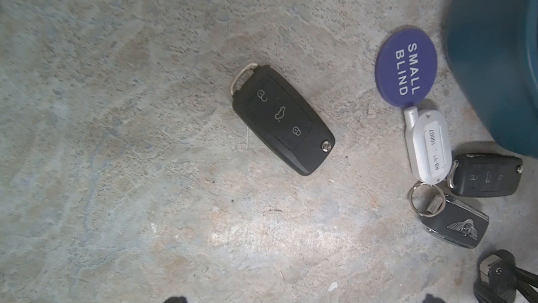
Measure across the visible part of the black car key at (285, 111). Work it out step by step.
Actual size: about 3.3 cm
Edge pixels: (259, 138), (301, 96)
Size in the image = sqrt((301 - 259)^2 + (138 - 96)^2) = 59 px
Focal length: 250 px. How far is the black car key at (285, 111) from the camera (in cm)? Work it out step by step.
Depth = focal length * actual size / size in the image = 250 * 3.3 / 59 = 14.0 cm
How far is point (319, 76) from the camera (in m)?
0.158
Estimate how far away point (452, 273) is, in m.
0.240
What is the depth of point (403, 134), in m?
0.186
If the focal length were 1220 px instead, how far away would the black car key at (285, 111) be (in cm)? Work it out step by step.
Depth = focal length * actual size / size in the image = 1220 * 3.3 / 59 = 68.2 cm
